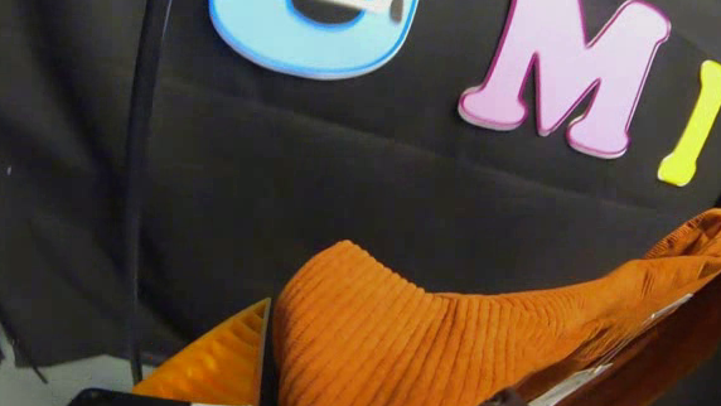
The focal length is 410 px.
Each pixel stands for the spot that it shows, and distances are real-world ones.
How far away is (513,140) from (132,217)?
538 millimetres

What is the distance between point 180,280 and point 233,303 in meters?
0.115

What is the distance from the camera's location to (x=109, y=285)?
2.413 ft

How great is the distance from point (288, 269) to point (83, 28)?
0.572m

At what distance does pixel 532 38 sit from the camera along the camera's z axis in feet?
1.672

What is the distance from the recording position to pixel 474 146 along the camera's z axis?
59.8 cm

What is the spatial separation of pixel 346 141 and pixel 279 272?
30.7cm

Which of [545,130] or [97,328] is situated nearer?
[545,130]

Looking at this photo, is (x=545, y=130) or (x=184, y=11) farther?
(x=545, y=130)

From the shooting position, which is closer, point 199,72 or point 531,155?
point 199,72

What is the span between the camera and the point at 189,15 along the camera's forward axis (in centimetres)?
45.3

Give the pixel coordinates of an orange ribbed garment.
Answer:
(395, 359)

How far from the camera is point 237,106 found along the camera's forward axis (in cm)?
53.3

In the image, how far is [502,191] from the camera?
0.647 m

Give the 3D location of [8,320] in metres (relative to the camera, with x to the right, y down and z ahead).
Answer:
(-0.872, 0.433, 0.722)

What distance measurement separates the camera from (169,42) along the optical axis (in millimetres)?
471

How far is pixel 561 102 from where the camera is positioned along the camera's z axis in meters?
0.564

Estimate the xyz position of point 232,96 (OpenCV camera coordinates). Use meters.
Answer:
(-0.179, -0.167, 0.524)
